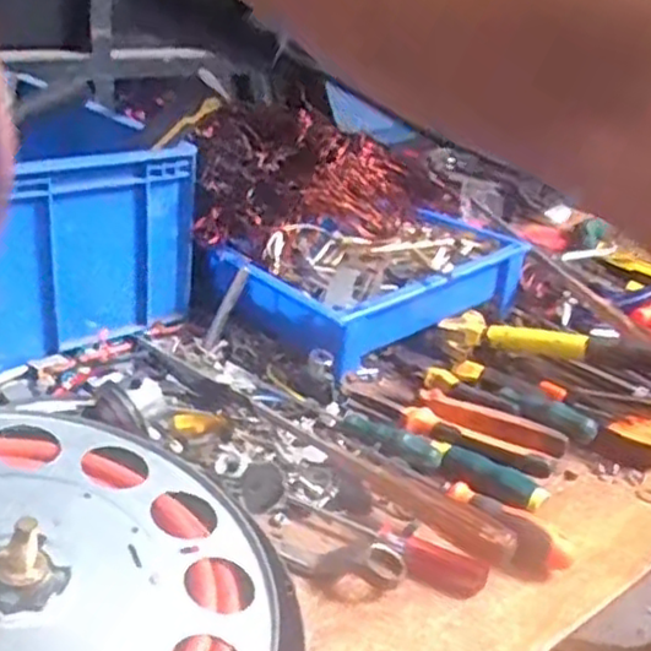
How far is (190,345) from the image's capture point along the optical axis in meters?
0.782

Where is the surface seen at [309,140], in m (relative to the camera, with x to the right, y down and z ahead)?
(-0.017, -0.196, 0.873)

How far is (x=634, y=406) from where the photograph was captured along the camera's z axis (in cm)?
78.2

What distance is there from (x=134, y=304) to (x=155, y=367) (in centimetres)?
7.7

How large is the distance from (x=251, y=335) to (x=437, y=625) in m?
0.398

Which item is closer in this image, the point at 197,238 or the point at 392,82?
the point at 392,82

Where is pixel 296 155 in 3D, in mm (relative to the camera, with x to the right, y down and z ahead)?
(-31, -181, 878)

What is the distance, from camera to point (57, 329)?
732 millimetres

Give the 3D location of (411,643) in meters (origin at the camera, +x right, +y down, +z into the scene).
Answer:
(0.055, 0.204, 0.504)

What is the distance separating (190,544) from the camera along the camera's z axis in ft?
1.473

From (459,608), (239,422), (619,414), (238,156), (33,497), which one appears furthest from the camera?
(238,156)

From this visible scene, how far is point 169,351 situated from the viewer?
777mm

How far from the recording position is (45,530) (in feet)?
1.386

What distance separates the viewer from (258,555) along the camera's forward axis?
1.509 feet

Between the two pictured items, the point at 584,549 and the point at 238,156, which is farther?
the point at 238,156

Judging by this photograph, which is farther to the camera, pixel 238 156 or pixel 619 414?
pixel 238 156

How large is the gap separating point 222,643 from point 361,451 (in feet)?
0.946

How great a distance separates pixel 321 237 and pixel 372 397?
0.233m

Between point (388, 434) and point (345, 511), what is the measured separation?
91 mm

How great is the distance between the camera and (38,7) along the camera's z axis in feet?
3.522

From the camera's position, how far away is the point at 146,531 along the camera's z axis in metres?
0.445

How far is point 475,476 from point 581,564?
0.353 feet

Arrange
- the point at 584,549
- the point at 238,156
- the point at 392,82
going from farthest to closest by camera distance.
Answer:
the point at 238,156 > the point at 584,549 > the point at 392,82
